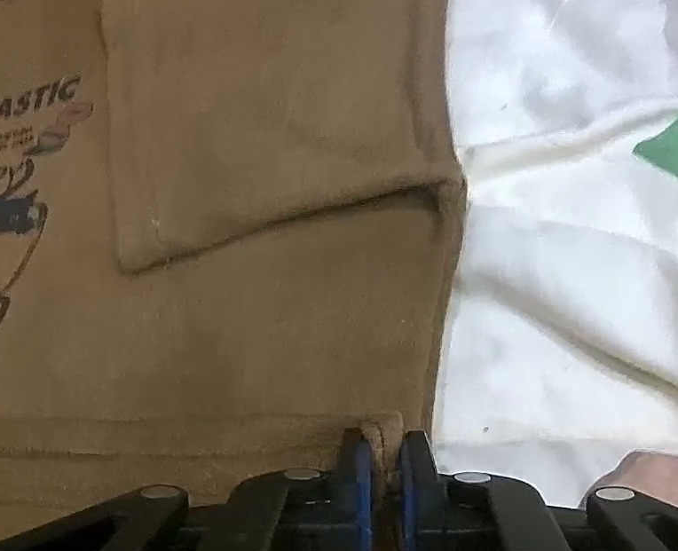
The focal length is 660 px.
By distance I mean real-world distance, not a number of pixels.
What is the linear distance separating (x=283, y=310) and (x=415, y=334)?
0.046 meters

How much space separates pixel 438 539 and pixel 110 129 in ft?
0.827

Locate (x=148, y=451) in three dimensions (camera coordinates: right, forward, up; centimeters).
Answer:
(-6.4, 21.0, -5.8)

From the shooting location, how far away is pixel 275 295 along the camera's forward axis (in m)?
0.227

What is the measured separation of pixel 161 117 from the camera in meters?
0.280

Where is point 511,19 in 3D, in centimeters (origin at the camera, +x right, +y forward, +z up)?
(7.5, 27.1, 11.4)

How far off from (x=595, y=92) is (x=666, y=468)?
0.151 m

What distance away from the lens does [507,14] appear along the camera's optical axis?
10.78 inches

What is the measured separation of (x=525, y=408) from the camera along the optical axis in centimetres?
19.4

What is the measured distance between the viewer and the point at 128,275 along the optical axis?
24.8 cm

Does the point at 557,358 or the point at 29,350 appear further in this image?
the point at 29,350

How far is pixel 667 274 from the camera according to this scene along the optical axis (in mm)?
193

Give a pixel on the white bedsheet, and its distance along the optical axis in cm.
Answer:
(618, 255), 20.3 cm

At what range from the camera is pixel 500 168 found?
23.7cm

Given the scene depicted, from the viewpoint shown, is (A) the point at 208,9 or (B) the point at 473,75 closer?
(B) the point at 473,75

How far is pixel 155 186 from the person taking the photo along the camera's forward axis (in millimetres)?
261

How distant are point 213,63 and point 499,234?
15.5cm

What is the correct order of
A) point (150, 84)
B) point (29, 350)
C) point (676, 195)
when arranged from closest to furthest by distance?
point (676, 195), point (29, 350), point (150, 84)
